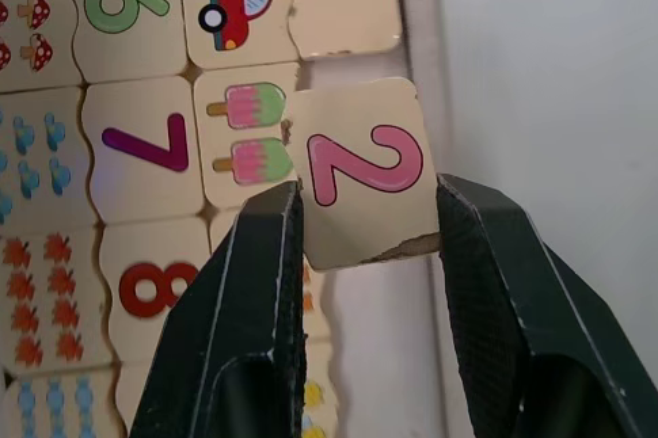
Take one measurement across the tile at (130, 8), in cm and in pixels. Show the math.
True size ≈ 2.6 cm
Opposite edges: (78, 13), (181, 4)
Apparent size = √((181 − 78)² + (13 − 4)²) = 103 px
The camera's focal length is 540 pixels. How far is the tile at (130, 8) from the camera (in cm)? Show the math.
Depth = focal length × true size / apparent size = 540 × 2.6 / 103 = 13.6 cm
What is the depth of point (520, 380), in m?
0.062
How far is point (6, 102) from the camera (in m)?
0.136
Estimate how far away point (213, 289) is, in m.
0.070
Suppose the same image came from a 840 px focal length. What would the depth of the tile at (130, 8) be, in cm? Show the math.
Depth = focal length × true size / apparent size = 840 × 2.6 / 103 = 21.2 cm
